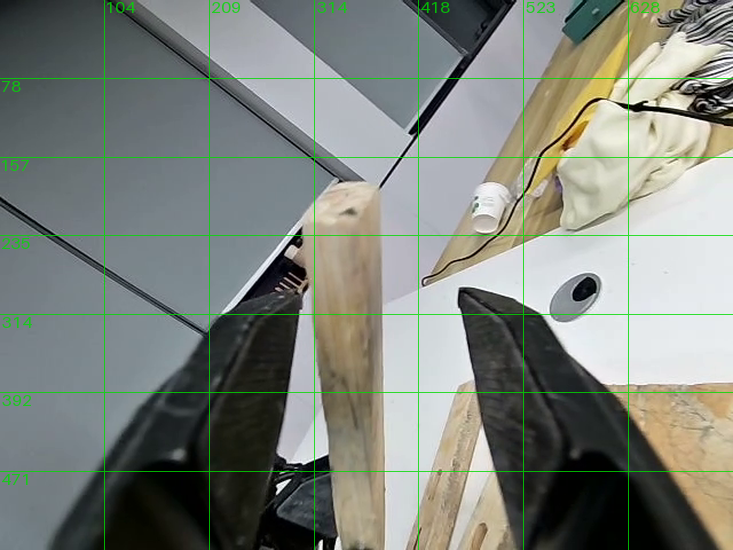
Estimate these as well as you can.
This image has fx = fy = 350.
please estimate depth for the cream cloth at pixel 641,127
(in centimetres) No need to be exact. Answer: In camera coordinates, the cream cloth at pixel 641,127 has a depth of 34 centimetres.
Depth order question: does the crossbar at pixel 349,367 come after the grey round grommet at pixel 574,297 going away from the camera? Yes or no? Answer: No.
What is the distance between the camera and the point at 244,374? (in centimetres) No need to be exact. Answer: The range from the camera to the point at 244,374 is 6 centimetres.
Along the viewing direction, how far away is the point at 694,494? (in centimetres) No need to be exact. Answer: Looking through the camera, the point at 694,494 is about 16 centimetres away.
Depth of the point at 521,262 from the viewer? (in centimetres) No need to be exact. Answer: The point at 521,262 has a depth from the camera of 49 centimetres.
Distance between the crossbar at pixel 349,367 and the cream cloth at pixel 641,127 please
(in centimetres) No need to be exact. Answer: The 3D distance between the crossbar at pixel 349,367 and the cream cloth at pixel 641,127 comes to 41 centimetres.
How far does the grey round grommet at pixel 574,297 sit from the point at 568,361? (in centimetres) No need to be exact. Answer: Between the point at 568,361 and the grey round grommet at pixel 574,297, the distance is 34 centimetres.
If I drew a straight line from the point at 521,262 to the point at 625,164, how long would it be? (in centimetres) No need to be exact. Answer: In the real scene, the point at 521,262 and the point at 625,164 are separated by 17 centimetres, point to point.
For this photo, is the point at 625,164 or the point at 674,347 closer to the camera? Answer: The nearer to the camera, of the point at 625,164 and the point at 674,347, is the point at 674,347.
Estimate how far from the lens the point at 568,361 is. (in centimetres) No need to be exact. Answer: Relative to the camera, the point at 568,361 sits at a depth of 6 centimetres.
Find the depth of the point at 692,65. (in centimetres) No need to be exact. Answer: The point at 692,65 sits 34 centimetres from the camera.
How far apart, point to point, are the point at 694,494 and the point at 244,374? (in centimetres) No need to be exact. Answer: Taking depth into account, the point at 694,494 and the point at 244,374 are 22 centimetres apart.
